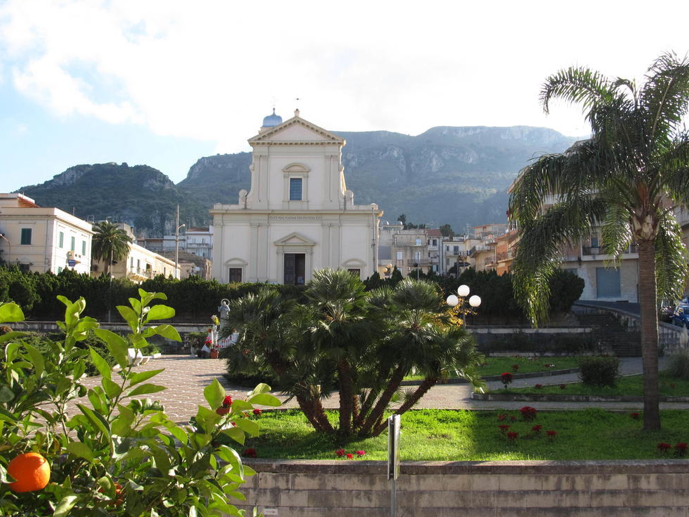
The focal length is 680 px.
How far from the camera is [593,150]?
1179 cm

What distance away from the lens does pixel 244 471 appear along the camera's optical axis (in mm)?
3248

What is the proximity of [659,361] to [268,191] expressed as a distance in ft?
103

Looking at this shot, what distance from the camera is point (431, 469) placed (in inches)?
344

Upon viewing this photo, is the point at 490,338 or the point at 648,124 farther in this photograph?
the point at 490,338

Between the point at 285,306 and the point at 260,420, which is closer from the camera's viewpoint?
the point at 285,306

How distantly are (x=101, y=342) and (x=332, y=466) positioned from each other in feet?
53.5

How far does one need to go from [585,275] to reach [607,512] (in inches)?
1739

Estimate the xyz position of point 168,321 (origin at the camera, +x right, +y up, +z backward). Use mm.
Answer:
(-9290, -3343, -35985)

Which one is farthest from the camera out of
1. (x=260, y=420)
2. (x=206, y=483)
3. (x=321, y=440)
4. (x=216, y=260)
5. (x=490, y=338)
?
(x=216, y=260)

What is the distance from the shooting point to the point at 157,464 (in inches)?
108

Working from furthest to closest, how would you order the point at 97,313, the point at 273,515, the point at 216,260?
the point at 216,260 → the point at 97,313 → the point at 273,515

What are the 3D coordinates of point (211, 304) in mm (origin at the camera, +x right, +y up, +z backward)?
(-7433, -2569, -38188)

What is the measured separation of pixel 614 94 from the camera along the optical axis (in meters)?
12.1

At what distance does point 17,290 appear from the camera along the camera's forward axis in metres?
35.4

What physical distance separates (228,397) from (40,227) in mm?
39935

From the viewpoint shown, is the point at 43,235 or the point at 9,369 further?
the point at 43,235

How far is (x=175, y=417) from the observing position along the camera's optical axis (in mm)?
12726

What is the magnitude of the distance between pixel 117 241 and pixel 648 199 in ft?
167

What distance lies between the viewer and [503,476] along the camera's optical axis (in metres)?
8.73

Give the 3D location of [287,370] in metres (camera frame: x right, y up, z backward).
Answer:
(-0.87, -1.70, -10.38)

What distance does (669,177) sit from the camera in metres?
11.4

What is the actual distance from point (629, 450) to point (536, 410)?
293 cm
